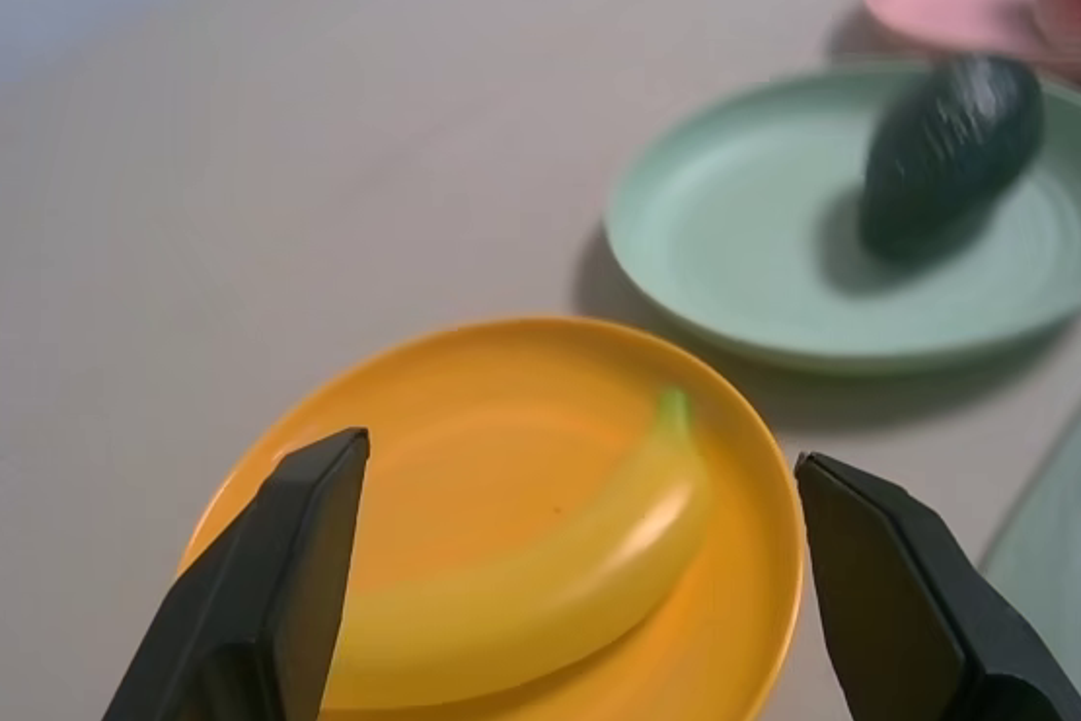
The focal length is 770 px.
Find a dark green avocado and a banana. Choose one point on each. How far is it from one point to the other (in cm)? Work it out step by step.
Dark green avocado: at (963, 133), depth ≈ 25.6 cm
Banana: at (487, 628), depth ≈ 21.0 cm
Offset in the image plane ≈ 22.3 cm
Depth offset = 25.6 − 21.0 = 4.6 cm
Distance = √(offset in the image plane² + depth offset²) = √(22.3² + 4.6²) = 22.8 cm
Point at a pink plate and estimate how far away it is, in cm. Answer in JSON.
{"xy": [933, 4], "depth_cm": 37.8}
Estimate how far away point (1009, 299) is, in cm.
25.0
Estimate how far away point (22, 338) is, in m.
0.445
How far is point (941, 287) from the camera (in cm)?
26.2
